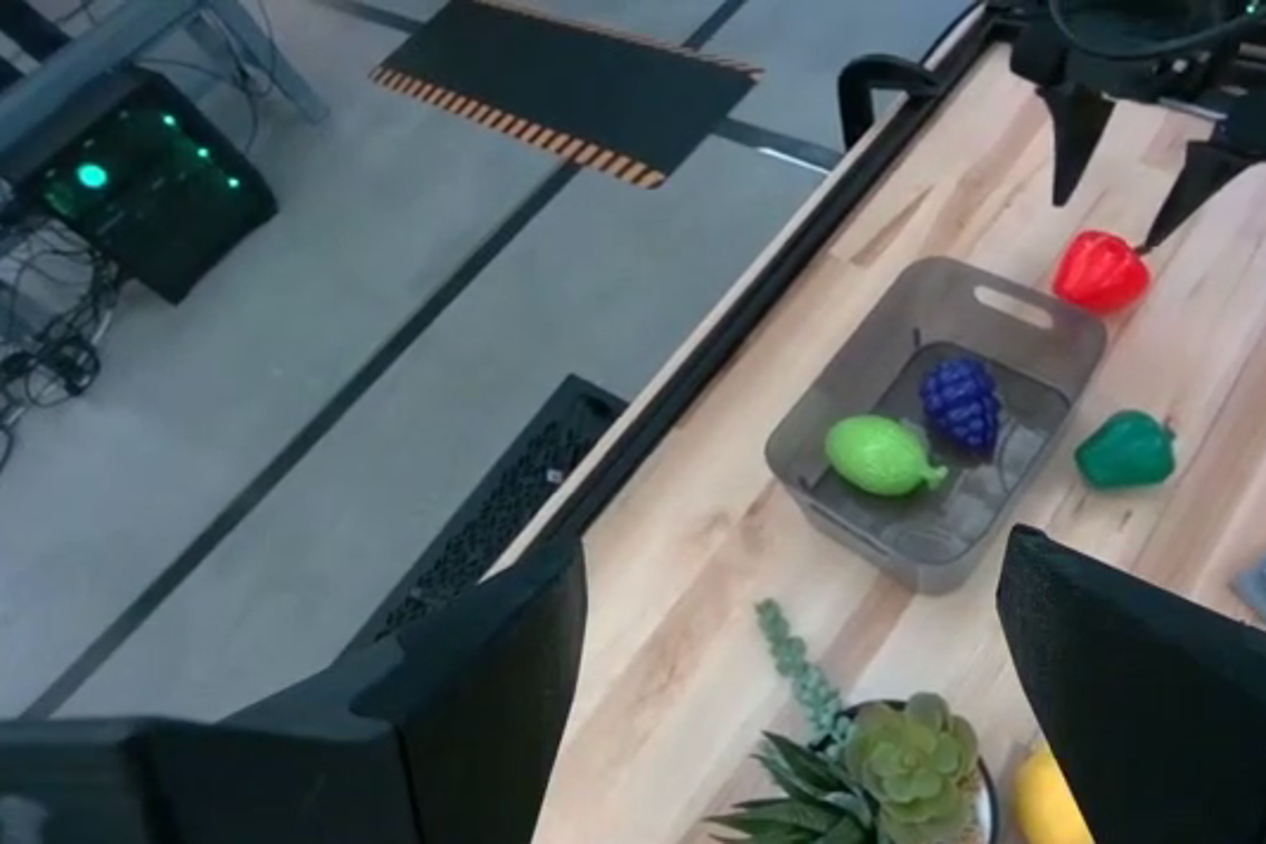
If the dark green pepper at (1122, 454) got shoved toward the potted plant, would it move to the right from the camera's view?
no

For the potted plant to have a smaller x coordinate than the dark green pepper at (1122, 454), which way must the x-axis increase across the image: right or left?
right

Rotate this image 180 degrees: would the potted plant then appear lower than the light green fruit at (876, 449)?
no

